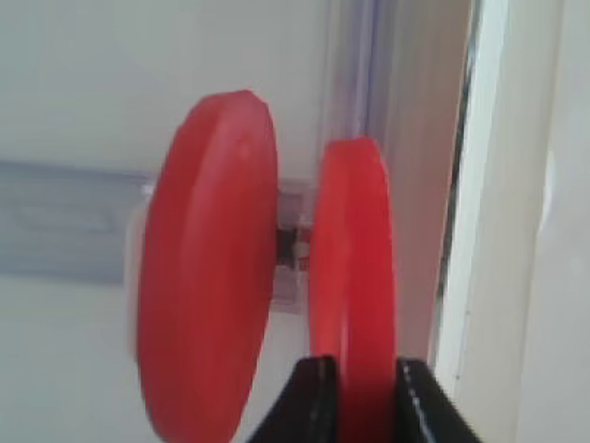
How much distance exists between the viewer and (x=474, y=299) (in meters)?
0.201

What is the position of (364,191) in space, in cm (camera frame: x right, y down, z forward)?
(1.2, -0.5, 12.0)

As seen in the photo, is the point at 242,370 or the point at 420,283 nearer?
the point at 242,370

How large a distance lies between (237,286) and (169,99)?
71 mm

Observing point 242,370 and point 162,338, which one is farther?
point 242,370

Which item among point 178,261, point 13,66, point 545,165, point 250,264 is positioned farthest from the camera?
point 13,66

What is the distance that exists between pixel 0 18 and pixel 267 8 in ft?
0.245

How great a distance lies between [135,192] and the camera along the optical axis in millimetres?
212

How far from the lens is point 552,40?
0.597 feet

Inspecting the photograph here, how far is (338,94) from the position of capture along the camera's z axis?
0.195 meters

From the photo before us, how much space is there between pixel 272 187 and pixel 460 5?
67 millimetres

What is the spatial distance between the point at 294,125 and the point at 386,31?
0.117 feet

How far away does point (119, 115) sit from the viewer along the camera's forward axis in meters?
0.208

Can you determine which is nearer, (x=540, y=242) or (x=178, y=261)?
(x=178, y=261)

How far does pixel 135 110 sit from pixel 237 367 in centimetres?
8.3

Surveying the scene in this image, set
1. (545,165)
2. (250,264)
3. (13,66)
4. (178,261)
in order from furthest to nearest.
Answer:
(13,66) → (545,165) → (250,264) → (178,261)

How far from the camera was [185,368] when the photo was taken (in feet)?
0.422

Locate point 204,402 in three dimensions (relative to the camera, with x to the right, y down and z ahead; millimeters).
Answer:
(-17, 34, 139)

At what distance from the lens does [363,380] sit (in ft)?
0.340

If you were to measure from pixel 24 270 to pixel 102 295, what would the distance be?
2.4 centimetres

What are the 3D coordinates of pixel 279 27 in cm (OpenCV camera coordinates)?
(-0.4, -5.2, 19.5)

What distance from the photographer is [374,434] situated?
10.1 centimetres

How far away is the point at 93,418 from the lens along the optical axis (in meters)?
0.231
